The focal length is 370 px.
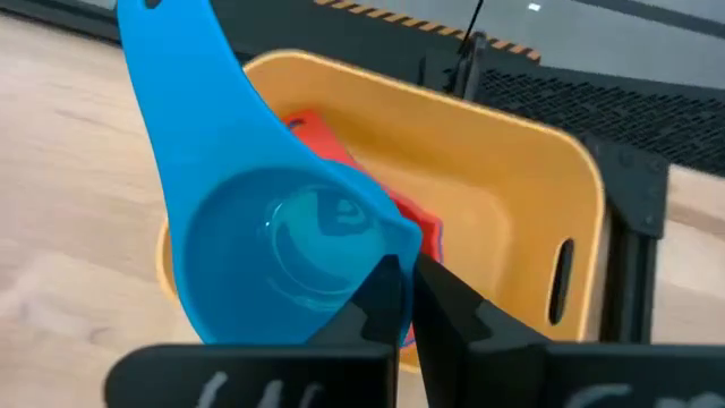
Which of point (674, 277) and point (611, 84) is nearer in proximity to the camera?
point (674, 277)

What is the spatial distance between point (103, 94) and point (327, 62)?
19.4 centimetres

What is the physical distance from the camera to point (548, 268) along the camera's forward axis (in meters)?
0.202

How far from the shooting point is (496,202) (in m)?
0.255

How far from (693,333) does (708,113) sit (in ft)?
1.756

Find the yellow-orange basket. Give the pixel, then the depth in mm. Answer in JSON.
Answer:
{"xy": [497, 170], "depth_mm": 231}

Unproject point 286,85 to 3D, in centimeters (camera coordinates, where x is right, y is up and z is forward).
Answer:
(-4.4, 6.8, 20.5)

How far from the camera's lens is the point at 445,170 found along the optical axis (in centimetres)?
25.0

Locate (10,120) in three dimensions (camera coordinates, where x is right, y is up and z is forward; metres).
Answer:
(-0.258, 0.063, 0.266)

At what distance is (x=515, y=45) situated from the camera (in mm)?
1245

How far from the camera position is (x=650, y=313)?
0.752ft

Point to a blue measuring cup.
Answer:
(283, 245)

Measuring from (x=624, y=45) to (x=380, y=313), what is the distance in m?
1.632

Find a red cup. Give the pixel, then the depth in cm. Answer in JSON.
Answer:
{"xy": [316, 138], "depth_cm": 21.4}

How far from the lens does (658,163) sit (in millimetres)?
248

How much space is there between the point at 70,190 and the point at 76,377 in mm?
124

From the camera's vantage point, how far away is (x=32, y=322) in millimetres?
233

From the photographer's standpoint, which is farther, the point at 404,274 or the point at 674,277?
the point at 674,277

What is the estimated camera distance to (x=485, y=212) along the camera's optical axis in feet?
0.836

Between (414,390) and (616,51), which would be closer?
(414,390)
